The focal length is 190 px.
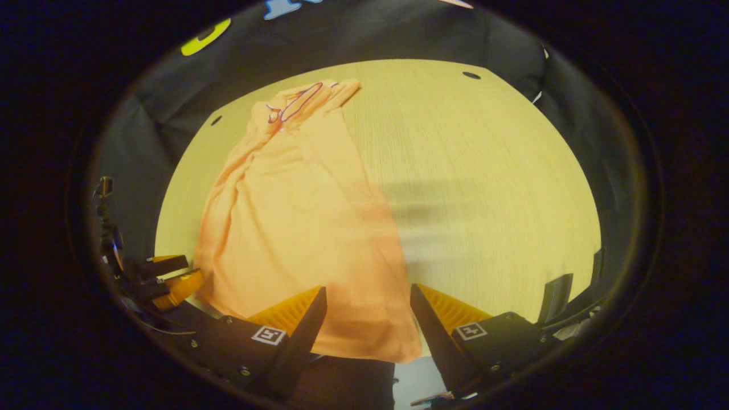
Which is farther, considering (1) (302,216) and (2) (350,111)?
(2) (350,111)

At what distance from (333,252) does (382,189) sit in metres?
0.090

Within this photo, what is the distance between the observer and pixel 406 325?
0.135m

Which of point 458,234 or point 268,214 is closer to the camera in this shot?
point 458,234

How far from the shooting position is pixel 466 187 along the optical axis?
6.90 inches

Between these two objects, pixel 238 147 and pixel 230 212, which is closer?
pixel 230 212

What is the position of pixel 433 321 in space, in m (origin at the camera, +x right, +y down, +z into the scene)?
(0.042, 0.078, 0.086)

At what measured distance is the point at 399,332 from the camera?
133 mm

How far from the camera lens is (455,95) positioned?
249 mm

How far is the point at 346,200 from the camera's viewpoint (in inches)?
7.62

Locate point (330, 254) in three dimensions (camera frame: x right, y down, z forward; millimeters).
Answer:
(-34, 51, 175)

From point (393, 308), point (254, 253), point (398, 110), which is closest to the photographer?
point (393, 308)

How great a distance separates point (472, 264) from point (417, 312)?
74mm

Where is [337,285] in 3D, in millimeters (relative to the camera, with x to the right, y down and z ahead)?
(-26, 83, 161)

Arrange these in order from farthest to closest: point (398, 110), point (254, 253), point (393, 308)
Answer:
point (398, 110) > point (254, 253) > point (393, 308)

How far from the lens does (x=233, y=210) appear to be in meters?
0.214

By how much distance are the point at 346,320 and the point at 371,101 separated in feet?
1.193

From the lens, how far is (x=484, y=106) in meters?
0.226

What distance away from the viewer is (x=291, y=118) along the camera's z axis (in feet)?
0.827

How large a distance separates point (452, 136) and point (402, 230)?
16.3 centimetres

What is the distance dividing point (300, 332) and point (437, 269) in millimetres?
129

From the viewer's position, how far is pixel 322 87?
0.870ft

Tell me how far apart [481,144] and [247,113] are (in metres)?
0.544
